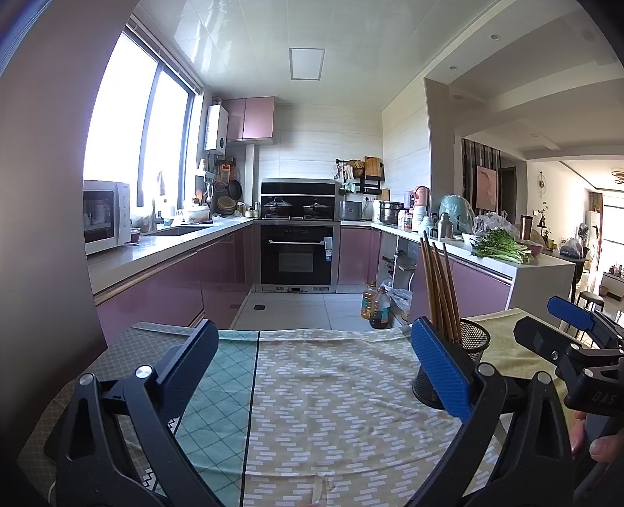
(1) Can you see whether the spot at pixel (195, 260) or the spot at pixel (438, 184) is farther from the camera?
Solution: the spot at pixel (438, 184)
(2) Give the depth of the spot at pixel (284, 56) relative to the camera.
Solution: about 1.56 meters
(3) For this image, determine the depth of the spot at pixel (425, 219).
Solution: about 1.56 meters
